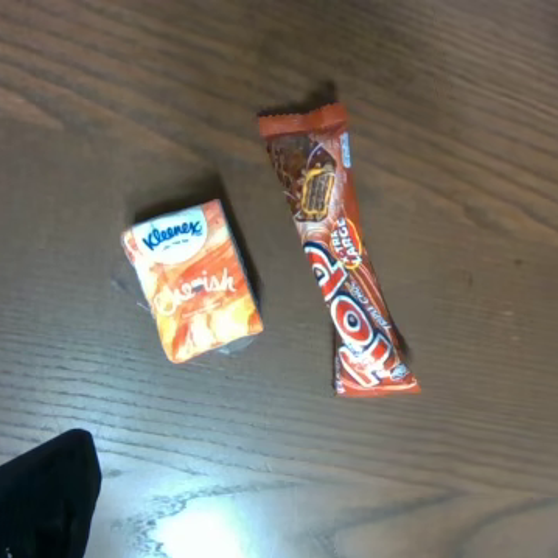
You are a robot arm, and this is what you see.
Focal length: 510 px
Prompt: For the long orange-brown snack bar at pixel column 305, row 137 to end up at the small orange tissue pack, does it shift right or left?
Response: Left

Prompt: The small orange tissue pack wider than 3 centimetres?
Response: Yes

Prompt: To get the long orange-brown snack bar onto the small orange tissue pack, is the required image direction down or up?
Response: Down

